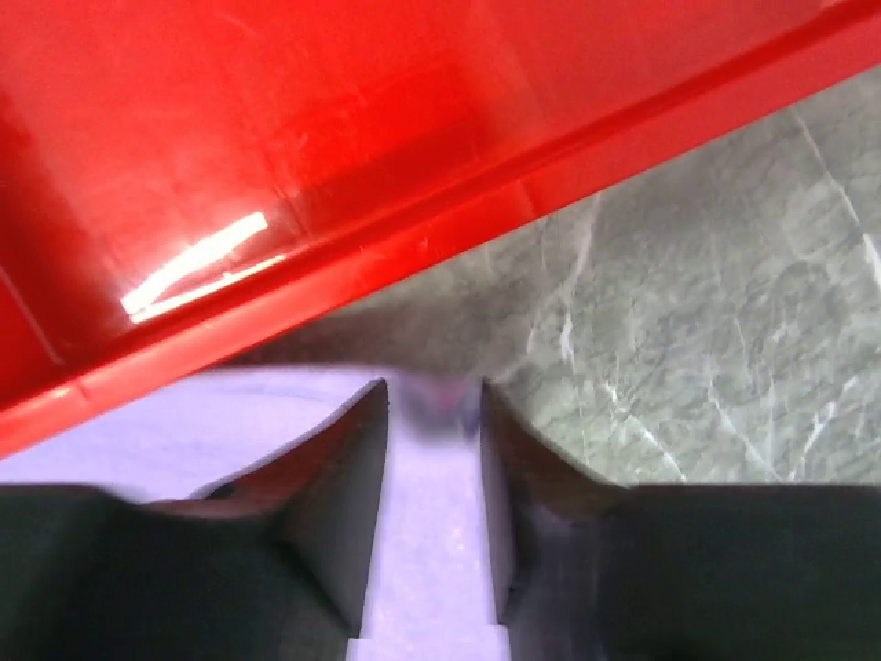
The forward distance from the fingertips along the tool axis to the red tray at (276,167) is 11.1 cm.
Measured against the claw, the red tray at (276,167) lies left.
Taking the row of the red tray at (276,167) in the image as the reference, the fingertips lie below it.
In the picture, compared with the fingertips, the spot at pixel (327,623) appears lower.
